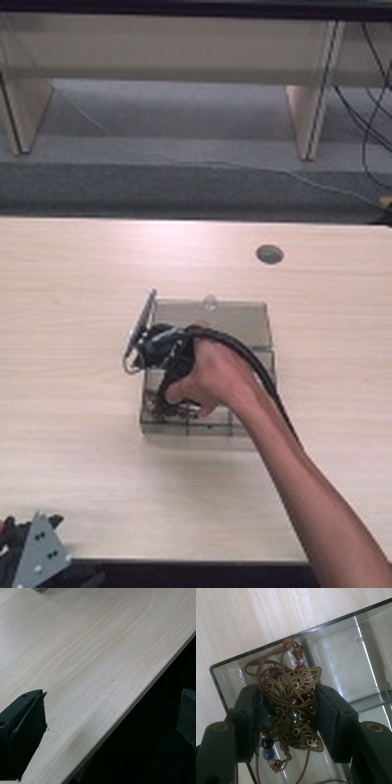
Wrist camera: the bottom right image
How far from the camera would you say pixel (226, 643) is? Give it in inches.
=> 5.5 in
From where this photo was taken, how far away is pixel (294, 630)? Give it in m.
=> 0.146 m
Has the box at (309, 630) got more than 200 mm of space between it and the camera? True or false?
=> false
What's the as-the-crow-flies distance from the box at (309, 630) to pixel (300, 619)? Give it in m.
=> 0.014 m
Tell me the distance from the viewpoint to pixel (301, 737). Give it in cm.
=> 8.7 cm
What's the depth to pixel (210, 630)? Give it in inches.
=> 5.4 in
